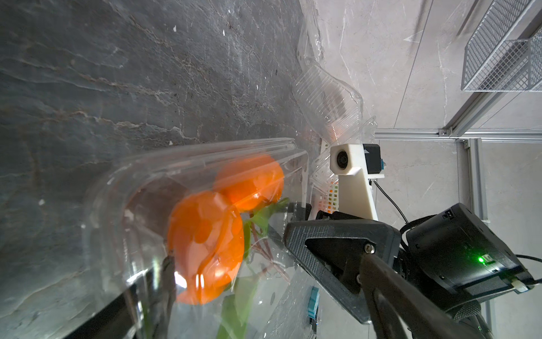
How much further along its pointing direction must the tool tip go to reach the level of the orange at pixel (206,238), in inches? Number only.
0.6
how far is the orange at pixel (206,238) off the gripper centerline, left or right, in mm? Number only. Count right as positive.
-36
